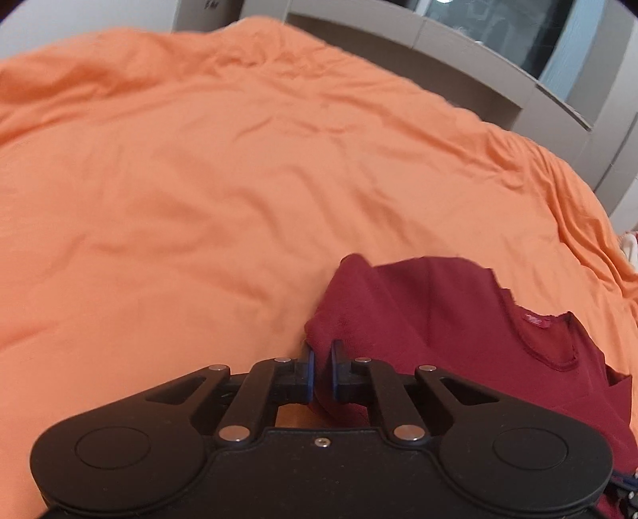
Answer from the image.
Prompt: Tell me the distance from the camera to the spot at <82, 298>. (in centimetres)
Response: 14.4 cm

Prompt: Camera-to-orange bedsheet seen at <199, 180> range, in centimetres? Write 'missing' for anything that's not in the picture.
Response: 26.5 cm

